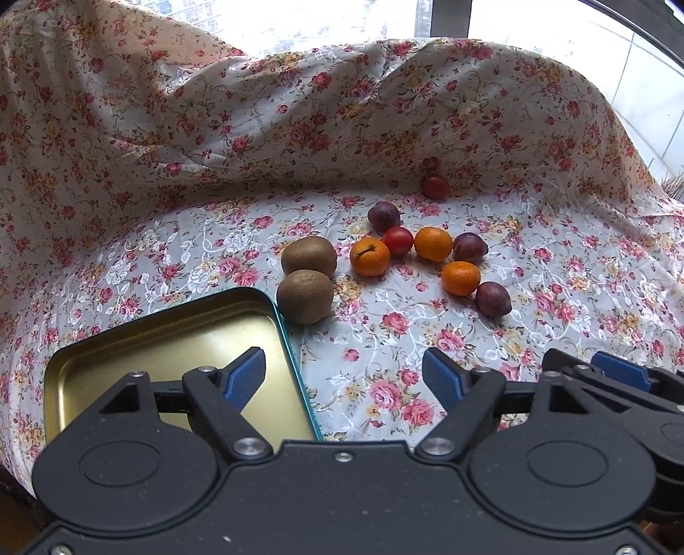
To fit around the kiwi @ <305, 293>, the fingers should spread 2 inches.
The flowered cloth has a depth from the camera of 15 inches.
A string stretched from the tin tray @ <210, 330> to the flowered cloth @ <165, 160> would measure 11 inches.
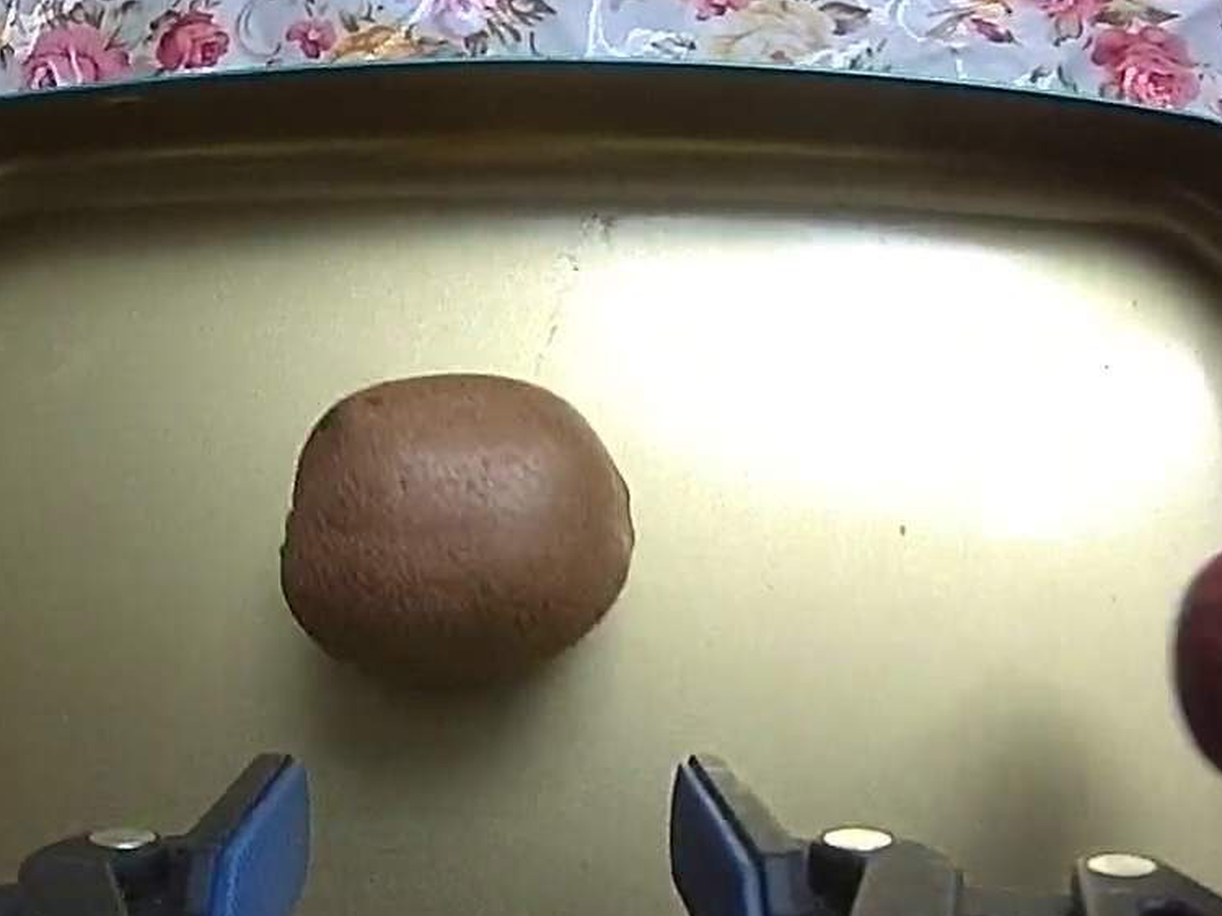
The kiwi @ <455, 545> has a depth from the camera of 7 inches.
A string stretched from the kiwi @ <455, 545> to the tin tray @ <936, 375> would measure 4 inches.
